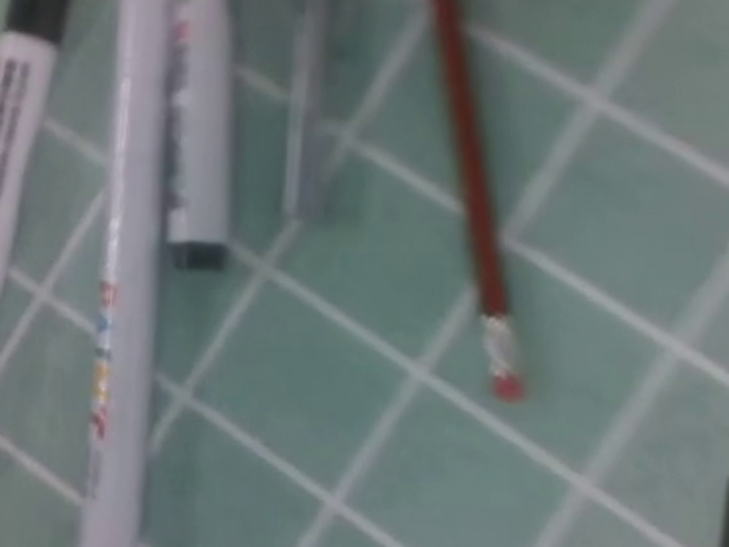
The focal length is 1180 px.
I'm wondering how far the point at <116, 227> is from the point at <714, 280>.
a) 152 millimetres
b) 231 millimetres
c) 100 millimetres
a) 152 millimetres
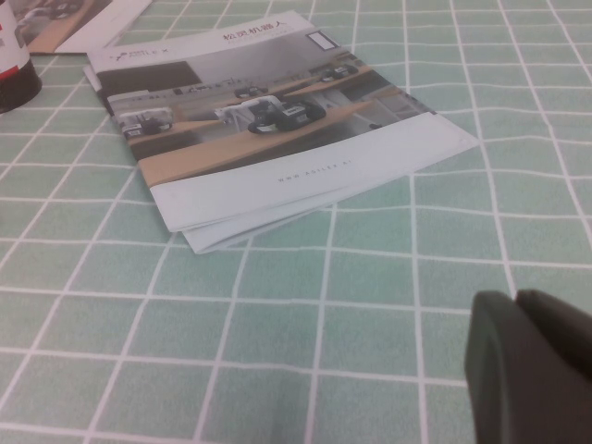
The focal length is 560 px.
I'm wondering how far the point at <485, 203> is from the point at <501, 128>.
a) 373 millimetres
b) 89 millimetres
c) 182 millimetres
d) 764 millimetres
b) 89 millimetres
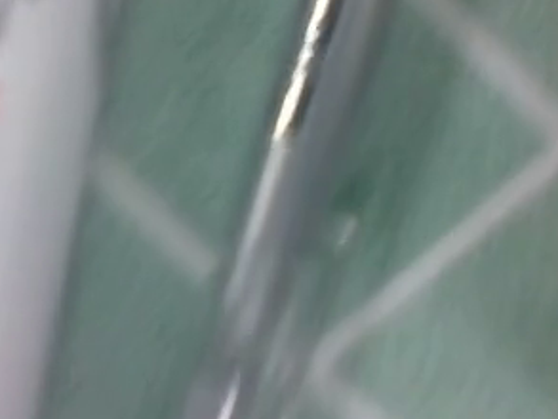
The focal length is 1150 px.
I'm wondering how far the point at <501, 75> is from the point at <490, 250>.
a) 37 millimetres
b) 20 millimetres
b) 20 millimetres
